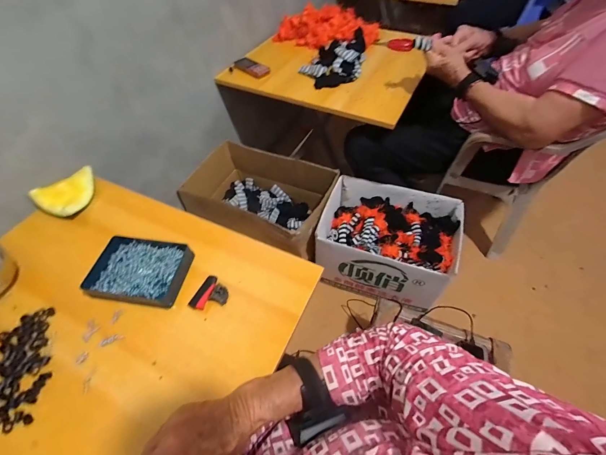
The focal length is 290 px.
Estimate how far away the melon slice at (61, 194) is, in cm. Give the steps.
Endpoints: (29, 197), (92, 169)
Physical size ≈ 14.3 cm
Size in pixels = √((92 − 29)² + (197 − 169)²) = 69 px
Distance from the camera = focal length × physical size / size in pixels = 290 × 14.3 / 69 = 60.1 cm
